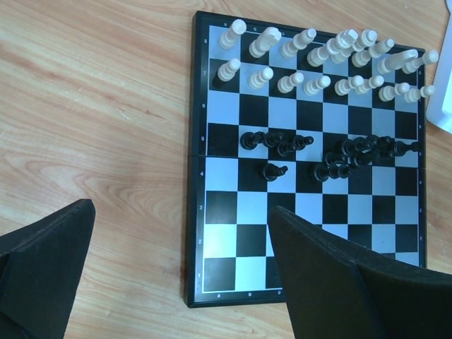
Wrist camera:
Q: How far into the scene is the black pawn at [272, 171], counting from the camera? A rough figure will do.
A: Approximately 11 inches.
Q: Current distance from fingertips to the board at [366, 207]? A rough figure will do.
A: Approximately 11 inches.
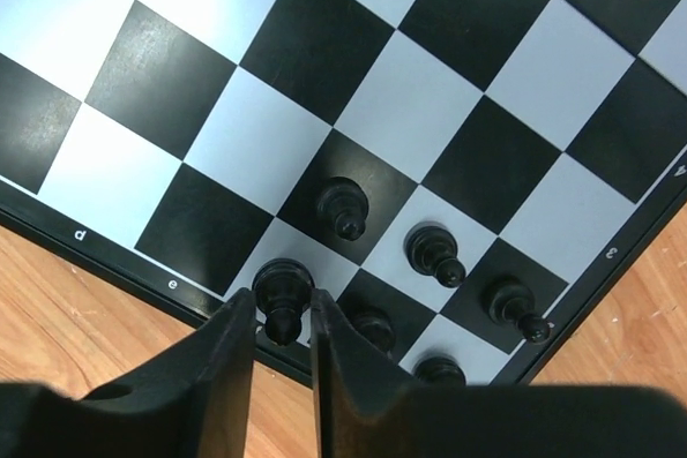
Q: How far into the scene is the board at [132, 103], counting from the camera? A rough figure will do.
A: Approximately 5 inches.
